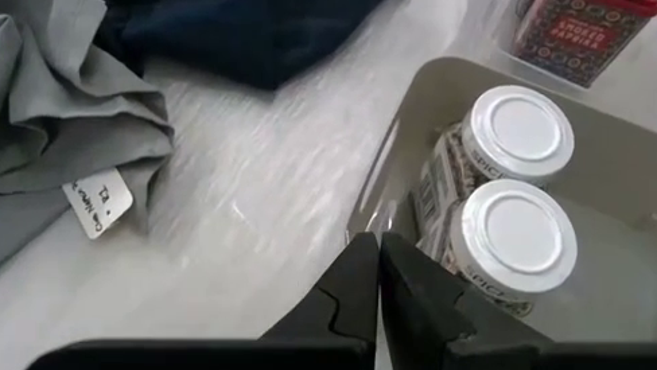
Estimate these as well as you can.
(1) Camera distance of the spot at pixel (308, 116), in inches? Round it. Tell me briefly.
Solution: Its depth is about 12 inches.
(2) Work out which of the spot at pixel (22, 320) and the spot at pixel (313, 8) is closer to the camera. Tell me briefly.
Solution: The spot at pixel (22, 320) is closer to the camera.
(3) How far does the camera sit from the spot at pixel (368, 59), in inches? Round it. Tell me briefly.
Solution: Roughly 13 inches.
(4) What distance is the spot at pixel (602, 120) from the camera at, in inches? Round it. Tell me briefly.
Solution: Approximately 9 inches.
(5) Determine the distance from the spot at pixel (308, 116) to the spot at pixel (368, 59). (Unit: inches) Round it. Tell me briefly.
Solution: 3 inches or so.
